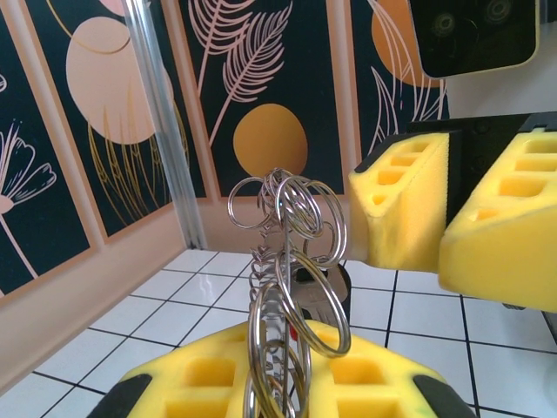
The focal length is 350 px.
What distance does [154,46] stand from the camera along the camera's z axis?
2.484 ft

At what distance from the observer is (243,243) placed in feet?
2.888

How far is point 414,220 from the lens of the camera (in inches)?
4.50

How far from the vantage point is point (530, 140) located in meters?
0.107

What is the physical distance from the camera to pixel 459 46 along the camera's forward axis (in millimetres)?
137

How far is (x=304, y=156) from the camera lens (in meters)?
0.735

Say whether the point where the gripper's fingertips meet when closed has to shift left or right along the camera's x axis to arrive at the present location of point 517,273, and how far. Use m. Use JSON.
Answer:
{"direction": "right", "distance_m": 0.057}

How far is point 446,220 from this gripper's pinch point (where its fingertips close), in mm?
86

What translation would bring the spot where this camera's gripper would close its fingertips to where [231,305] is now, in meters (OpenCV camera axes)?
(-0.080, 0.131, 0.511)

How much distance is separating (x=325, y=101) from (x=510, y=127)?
573mm

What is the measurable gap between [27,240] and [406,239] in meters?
0.630

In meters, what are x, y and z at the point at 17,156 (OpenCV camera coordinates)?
(-0.410, -0.086, 0.539)

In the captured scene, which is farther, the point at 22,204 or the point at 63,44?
the point at 63,44

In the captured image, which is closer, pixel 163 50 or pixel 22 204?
pixel 22 204

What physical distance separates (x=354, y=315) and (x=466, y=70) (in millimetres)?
451

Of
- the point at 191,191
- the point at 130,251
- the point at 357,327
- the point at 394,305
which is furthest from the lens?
the point at 191,191

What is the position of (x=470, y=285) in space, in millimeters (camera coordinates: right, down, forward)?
(47, 18, 83)

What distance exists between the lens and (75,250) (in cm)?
62.8

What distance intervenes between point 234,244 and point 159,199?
0.216 meters

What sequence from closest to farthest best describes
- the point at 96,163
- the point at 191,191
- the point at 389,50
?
the point at 389,50, the point at 96,163, the point at 191,191

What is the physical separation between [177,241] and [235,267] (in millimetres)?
236

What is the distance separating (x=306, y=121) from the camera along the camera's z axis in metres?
0.704

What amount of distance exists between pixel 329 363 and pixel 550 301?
0.059 m

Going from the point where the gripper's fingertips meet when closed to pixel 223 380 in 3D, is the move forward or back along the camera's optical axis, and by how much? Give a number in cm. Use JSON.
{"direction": "back", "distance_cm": 2.2}

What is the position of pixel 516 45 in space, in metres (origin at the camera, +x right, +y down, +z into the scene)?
(0.088, -0.061, 0.125)

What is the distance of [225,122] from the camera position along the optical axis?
77.5cm
